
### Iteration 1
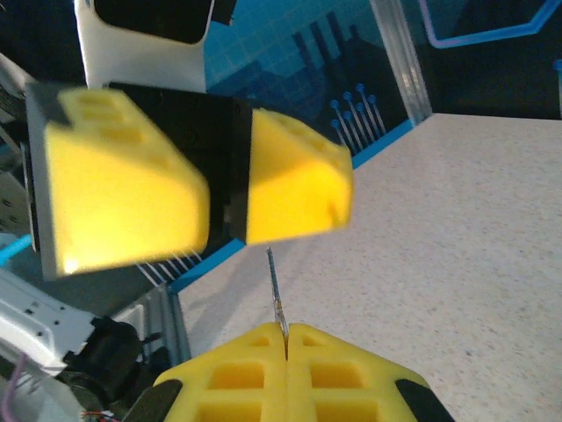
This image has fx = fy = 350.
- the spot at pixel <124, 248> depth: 3 inches

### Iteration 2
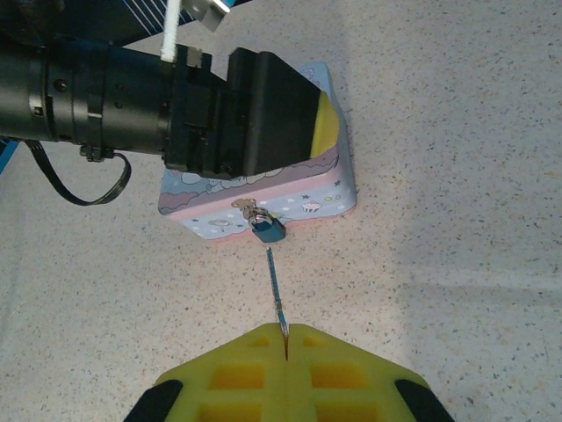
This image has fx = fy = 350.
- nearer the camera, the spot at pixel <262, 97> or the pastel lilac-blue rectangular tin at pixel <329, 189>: The spot at pixel <262, 97>
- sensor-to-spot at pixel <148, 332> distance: 14 inches
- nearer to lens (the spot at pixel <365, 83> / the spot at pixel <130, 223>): The spot at pixel <365, 83>
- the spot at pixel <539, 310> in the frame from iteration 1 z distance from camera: 13 inches
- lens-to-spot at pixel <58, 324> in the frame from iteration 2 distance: 16 inches

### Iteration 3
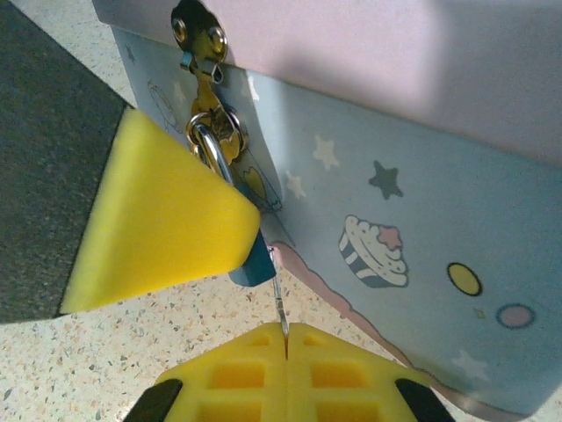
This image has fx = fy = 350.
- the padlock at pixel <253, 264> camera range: 3 inches
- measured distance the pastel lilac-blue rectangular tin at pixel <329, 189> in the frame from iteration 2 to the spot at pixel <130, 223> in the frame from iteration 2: 11 inches

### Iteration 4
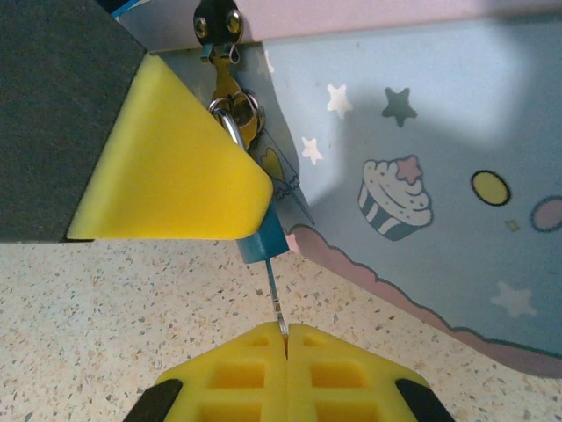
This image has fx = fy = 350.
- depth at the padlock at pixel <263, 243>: 3 inches
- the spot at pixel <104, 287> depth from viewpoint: 8 inches

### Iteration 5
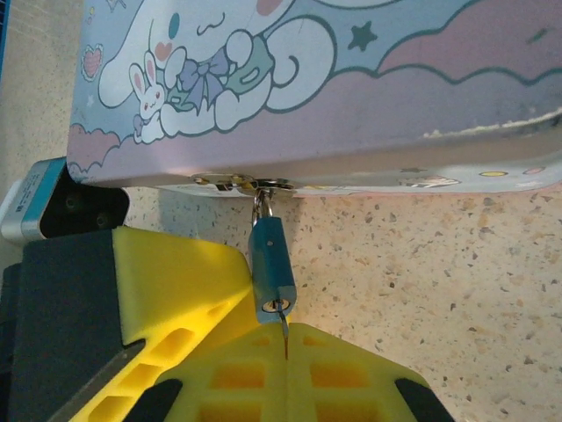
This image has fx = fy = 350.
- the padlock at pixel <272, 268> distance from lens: 4 inches
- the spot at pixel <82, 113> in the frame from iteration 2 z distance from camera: 7 inches
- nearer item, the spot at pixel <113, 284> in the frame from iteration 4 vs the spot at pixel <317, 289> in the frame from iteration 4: The spot at pixel <317, 289> in the frame from iteration 4
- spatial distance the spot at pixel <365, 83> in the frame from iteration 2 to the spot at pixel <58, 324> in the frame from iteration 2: 18 inches
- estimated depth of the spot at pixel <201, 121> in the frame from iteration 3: 3 inches
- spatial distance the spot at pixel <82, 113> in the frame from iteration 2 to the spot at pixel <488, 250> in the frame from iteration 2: 11 inches
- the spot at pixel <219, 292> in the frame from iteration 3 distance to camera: 7 inches
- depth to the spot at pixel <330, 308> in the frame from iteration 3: 6 inches
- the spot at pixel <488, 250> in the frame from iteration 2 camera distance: 10 inches
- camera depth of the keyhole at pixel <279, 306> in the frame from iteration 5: 4 inches
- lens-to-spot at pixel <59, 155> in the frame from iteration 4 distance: 2 inches
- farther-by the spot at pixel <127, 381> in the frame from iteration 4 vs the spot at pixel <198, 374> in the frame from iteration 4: 4 inches
